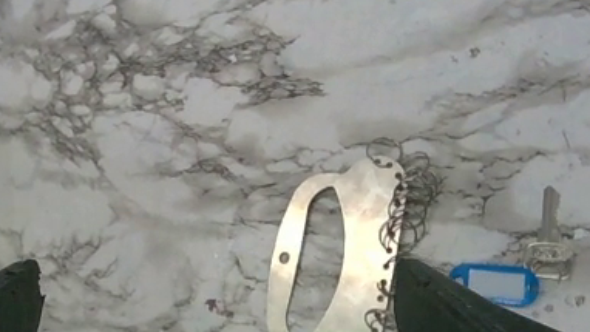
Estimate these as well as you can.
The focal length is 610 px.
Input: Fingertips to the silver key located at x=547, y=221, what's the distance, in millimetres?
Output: 264 mm
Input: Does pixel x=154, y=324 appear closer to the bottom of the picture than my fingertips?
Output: yes
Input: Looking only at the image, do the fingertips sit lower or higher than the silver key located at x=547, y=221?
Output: lower
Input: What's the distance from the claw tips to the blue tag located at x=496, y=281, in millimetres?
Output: 246 mm
